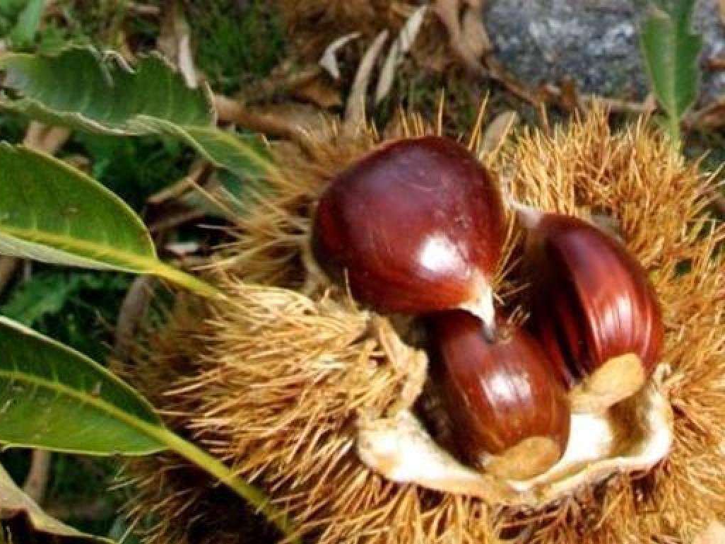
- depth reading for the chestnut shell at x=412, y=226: 33.0 cm.
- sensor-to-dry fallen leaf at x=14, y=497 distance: 36.0 cm.
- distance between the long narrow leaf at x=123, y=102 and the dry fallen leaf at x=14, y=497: 7.4 cm.
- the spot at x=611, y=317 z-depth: 33.8 cm.
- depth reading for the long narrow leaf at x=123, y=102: 39.0 cm.
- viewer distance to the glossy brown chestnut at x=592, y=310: 33.8 cm.
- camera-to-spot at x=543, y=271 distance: 34.8 cm.
